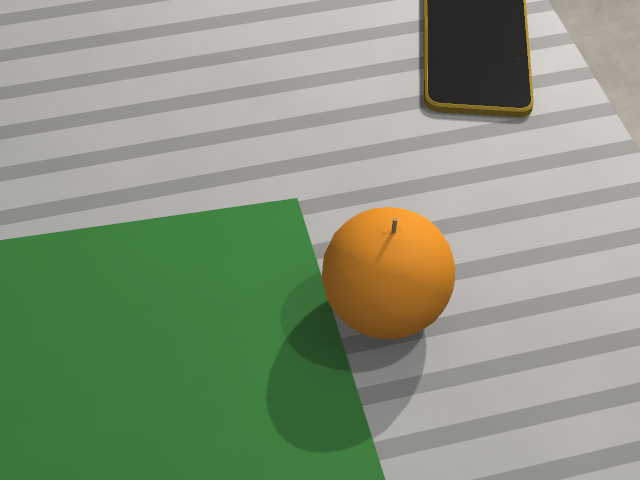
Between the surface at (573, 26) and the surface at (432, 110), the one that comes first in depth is the surface at (432, 110).
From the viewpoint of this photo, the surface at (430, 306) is 83.6 cm away.
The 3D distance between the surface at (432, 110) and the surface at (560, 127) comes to 8.4 cm.
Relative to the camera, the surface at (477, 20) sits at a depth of 105.3 cm.
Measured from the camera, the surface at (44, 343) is 85.9 cm away.
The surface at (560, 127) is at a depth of 99.8 cm.
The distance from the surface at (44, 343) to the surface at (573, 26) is 134.0 cm.
